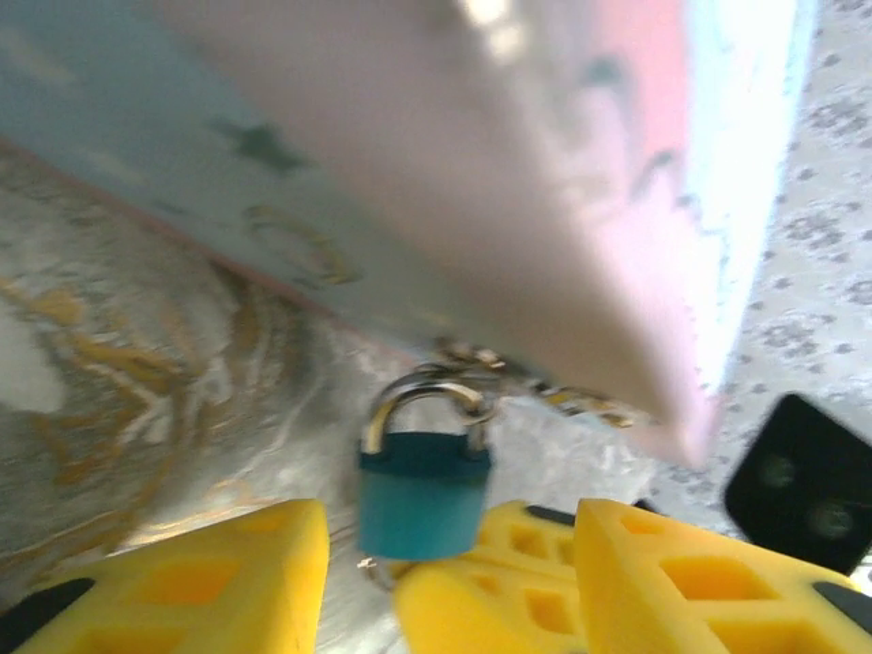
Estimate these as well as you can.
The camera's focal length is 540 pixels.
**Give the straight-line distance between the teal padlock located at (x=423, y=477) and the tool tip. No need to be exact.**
1 centimetre away.

